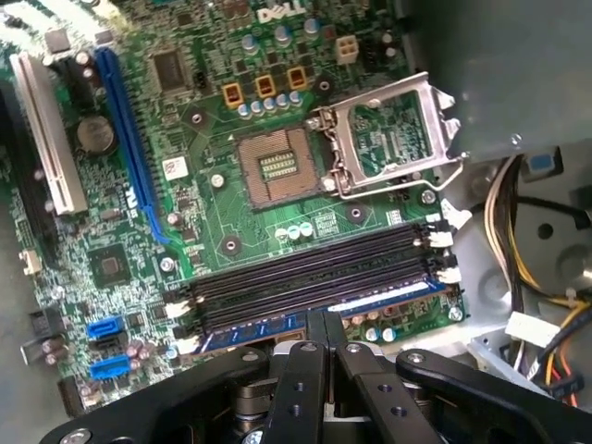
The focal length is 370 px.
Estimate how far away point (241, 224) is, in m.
0.21
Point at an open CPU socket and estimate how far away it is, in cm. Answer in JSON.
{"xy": [278, 166], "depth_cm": 20.9}
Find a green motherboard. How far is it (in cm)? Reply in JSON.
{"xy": [214, 213], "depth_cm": 21.1}
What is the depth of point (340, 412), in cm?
11.3
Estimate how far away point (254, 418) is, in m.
0.11
